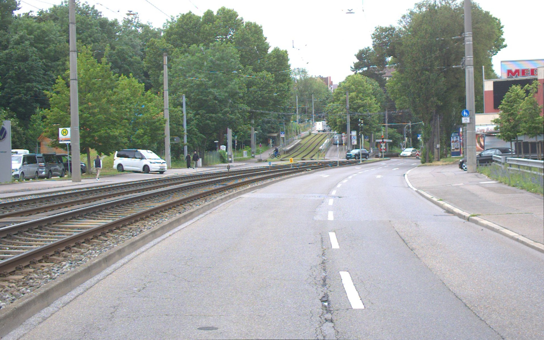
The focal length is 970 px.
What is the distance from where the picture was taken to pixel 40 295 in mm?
9341

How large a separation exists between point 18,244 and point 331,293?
288 inches

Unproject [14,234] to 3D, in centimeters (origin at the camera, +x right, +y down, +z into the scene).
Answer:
(-445, 117, 1689)

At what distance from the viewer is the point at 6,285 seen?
432 inches

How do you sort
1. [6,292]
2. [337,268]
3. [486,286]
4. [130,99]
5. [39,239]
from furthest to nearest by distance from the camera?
1. [130,99]
2. [39,239]
3. [337,268]
4. [486,286]
5. [6,292]

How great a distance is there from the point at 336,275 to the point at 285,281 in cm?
93

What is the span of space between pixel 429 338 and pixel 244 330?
1568 millimetres

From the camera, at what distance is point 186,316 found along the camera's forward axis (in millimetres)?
8998

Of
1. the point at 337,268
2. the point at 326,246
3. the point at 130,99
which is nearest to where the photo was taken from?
the point at 337,268

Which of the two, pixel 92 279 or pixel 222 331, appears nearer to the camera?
pixel 222 331

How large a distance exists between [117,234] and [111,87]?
186 ft

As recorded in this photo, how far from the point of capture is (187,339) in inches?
314

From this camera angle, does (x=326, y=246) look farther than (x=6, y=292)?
Yes

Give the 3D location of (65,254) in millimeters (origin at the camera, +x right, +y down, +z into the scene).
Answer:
(-2989, 1268, 14179)

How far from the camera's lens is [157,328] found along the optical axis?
27.7ft

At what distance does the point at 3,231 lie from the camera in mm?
18045

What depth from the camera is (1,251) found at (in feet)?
49.2

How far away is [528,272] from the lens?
12.6 m

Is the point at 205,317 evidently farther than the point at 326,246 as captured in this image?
No

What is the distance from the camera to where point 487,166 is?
5168cm

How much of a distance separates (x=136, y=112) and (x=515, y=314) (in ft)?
219

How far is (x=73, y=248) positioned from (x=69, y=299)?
203 inches

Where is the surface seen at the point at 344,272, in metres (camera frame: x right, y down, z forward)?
(0.97, 1.37, 12.60)
